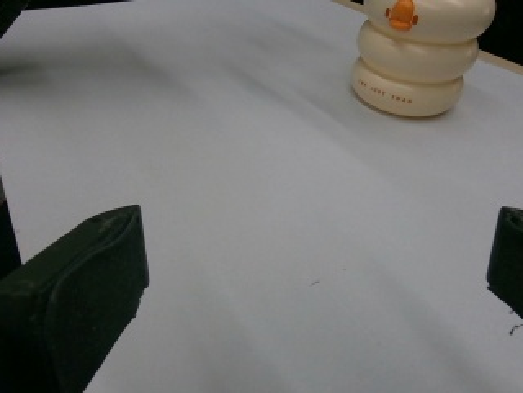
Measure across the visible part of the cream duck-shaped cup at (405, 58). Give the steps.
Actual size ≈ 9.1 cm
Endpoints: (360, 58), (474, 58)
Size in pixels = 474 - 360 = 114 px
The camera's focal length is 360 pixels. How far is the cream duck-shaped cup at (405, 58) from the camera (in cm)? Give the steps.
Depth = focal length * actual size / size in pixels = 360 * 9.1 / 114 = 28.7 cm
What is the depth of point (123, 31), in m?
0.434
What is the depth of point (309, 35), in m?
0.461
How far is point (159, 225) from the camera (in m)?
0.208
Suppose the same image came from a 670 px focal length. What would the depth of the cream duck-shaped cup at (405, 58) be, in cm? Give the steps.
Depth = focal length * actual size / size in pixels = 670 * 9.1 / 114 = 53.5 cm
